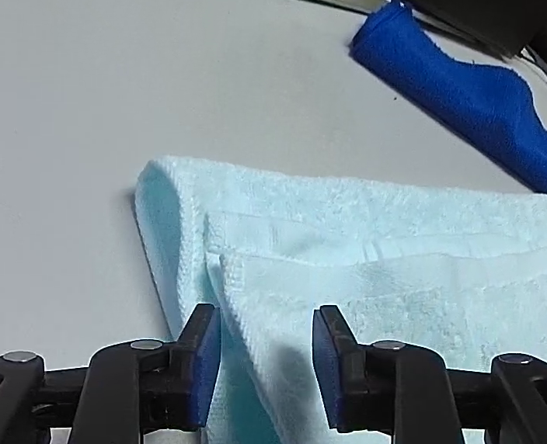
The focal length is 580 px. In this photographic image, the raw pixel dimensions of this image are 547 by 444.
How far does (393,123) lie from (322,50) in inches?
2.65

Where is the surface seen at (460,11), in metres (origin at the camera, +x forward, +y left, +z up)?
(0.485, -0.170, 0.188)

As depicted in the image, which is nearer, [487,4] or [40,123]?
[40,123]

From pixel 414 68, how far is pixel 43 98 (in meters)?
0.249

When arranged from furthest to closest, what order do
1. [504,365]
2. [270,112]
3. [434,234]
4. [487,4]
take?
1. [487,4]
2. [270,112]
3. [434,234]
4. [504,365]

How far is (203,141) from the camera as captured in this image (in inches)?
10.05

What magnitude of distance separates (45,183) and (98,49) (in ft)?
0.304

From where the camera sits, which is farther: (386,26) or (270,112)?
(386,26)

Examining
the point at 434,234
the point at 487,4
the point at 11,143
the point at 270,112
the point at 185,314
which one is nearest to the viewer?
the point at 185,314

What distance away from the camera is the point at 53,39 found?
250mm

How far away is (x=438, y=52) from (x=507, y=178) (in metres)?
0.113

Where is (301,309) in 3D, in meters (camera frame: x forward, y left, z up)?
(0.179, -0.009, -0.027)

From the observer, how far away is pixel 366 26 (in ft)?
1.257

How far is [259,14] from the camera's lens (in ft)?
1.183

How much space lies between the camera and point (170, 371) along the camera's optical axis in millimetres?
103

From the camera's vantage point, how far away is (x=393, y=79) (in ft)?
1.242

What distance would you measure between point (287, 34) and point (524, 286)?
212 mm

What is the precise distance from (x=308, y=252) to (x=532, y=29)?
0.462 metres

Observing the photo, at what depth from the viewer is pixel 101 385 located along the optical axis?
8.8cm

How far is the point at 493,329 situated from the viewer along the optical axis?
22.2 centimetres

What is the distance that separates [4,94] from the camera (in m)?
0.215

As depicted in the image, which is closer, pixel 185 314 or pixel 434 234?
pixel 185 314

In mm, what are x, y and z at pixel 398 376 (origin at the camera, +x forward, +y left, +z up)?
(94, -21, -26)
